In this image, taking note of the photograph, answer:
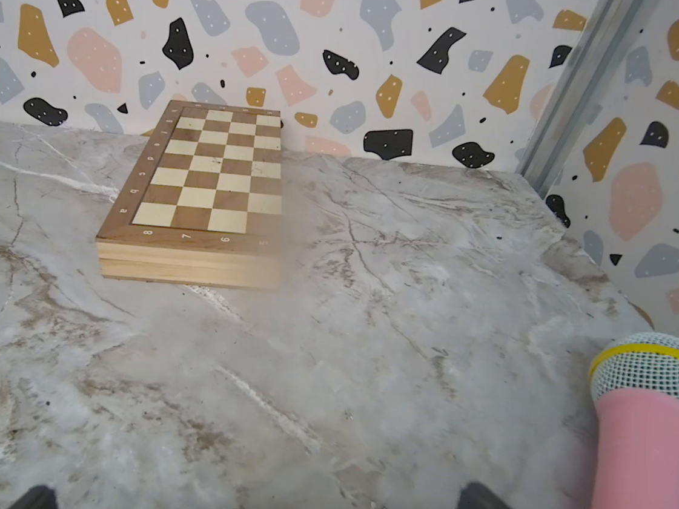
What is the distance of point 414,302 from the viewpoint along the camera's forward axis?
0.298m

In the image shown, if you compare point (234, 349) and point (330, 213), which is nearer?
point (234, 349)

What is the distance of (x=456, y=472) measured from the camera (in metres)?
0.208

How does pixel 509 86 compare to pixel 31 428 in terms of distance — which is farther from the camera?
pixel 509 86

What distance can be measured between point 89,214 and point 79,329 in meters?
0.119

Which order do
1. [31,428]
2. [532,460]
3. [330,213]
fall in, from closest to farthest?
[31,428] < [532,460] < [330,213]

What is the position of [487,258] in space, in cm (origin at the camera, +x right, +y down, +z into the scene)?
(11.5, 0.4, 35.9)

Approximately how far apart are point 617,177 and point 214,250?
0.394m

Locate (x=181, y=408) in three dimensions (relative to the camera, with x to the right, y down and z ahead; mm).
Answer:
(-82, 75, 195)

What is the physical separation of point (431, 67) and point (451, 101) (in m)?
0.044

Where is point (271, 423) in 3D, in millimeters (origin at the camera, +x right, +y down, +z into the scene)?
(-36, 81, 202)

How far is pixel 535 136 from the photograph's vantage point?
518mm

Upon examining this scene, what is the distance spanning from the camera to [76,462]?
162mm

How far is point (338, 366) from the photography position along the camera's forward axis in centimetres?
24.1

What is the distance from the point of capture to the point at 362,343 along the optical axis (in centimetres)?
25.8

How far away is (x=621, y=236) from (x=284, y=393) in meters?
0.367

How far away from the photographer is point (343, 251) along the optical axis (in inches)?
12.88

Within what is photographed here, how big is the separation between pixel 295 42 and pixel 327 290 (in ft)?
0.881

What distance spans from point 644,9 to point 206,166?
0.415 metres

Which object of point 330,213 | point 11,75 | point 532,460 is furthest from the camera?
point 11,75

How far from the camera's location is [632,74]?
44.6 centimetres

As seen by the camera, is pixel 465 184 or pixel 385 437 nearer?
pixel 385 437

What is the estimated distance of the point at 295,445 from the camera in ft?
0.646
